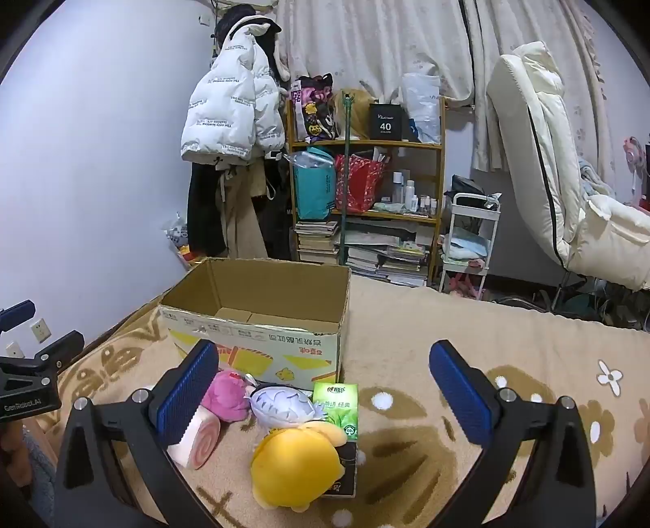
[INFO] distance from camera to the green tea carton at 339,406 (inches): 9.8
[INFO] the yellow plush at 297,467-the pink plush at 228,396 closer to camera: yellow plush
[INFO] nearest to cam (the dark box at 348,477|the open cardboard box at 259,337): dark box
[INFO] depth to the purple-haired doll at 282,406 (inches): 8.3
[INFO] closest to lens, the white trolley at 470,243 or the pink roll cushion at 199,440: pink roll cushion
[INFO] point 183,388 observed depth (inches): 2.7
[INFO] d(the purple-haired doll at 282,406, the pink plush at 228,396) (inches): 3.5
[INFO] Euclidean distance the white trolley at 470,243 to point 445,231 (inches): 5.8
